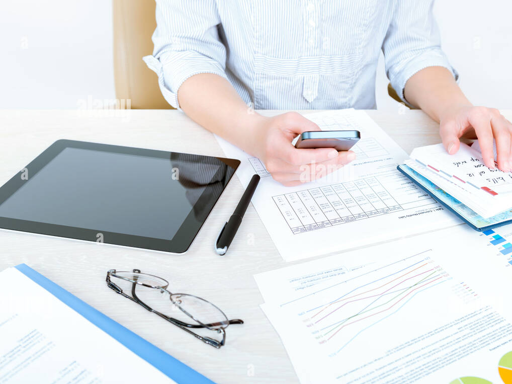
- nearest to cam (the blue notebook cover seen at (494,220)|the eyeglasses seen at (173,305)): The eyeglasses
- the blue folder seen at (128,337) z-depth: 47 centimetres
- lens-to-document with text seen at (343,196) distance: 65 centimetres
